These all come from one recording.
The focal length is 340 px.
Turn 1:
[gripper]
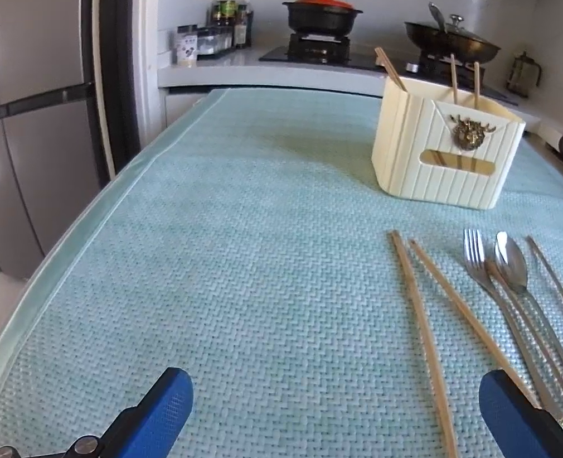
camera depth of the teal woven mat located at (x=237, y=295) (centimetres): 26.1
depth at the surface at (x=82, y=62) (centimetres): 72.4
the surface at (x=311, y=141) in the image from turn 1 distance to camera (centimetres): 51.9
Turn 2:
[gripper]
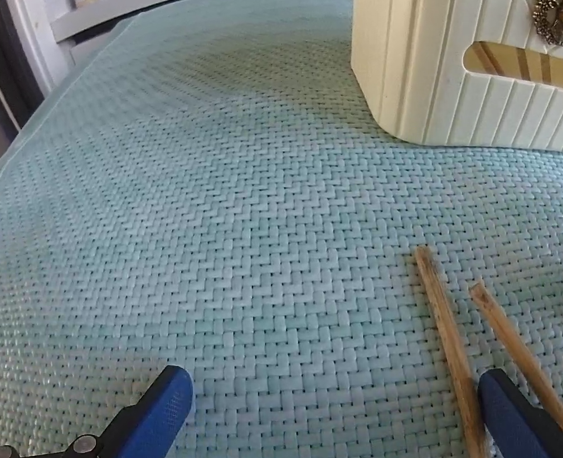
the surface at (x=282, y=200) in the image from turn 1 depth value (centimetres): 37.9
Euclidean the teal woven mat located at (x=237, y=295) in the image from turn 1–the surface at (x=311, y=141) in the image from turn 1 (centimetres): 32.6
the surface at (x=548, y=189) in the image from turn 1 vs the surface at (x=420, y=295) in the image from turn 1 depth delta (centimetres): 21.2
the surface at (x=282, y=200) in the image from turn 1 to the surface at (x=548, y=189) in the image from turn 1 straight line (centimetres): 47.7
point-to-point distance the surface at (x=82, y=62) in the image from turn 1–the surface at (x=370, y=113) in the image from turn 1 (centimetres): 74.6
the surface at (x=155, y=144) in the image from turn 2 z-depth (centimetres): 20.6
